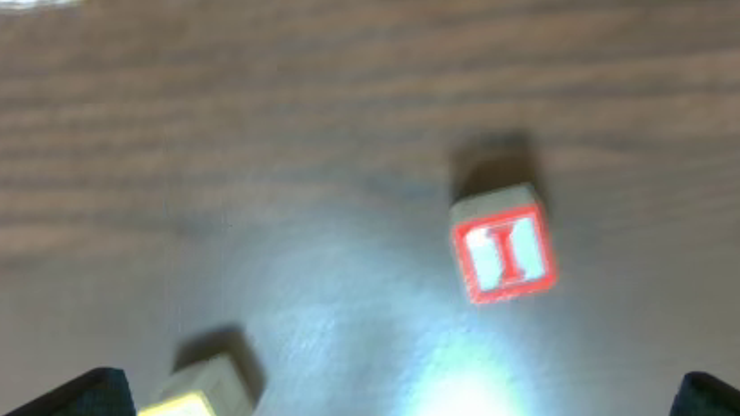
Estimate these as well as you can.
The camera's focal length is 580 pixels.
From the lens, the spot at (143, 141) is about 23.4 centimeters away.
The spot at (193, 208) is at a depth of 23.8 centimeters.
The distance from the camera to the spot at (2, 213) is 25.1 centimeters.
